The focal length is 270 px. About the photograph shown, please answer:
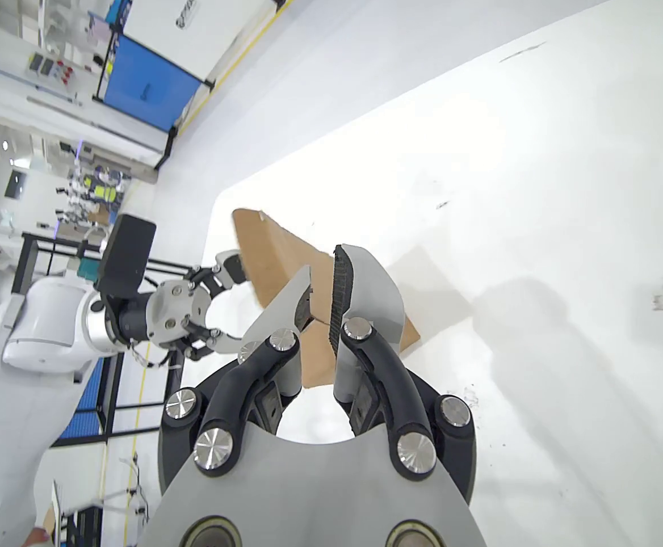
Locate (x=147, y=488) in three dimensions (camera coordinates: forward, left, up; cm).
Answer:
(186.3, 130.9, -153.0)

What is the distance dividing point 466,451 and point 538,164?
8.85 inches

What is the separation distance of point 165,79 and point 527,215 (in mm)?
3715

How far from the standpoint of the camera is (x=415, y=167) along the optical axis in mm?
280

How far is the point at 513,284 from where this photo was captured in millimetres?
202

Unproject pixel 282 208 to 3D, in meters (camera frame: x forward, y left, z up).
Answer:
(0.442, 0.087, 0.106)

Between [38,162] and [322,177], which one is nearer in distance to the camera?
[322,177]

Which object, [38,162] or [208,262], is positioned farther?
[38,162]

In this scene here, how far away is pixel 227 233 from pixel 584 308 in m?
0.56

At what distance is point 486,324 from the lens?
0.21 metres

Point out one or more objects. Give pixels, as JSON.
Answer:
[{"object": "carton", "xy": [274, 254]}]

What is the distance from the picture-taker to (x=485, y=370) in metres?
0.21

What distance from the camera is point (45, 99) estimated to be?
8.692 feet

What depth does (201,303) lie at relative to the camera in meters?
0.31

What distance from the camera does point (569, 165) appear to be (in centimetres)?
18.6

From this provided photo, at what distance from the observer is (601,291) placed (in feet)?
0.54

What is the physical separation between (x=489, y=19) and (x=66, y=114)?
420.3cm

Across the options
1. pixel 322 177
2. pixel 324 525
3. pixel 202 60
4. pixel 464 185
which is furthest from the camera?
pixel 202 60
